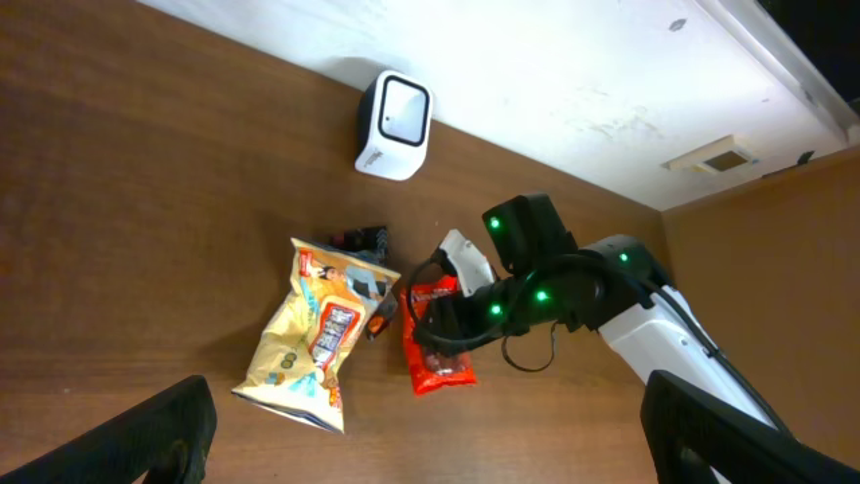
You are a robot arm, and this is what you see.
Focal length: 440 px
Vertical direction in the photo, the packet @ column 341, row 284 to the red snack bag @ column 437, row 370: down.
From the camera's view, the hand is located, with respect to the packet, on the right.
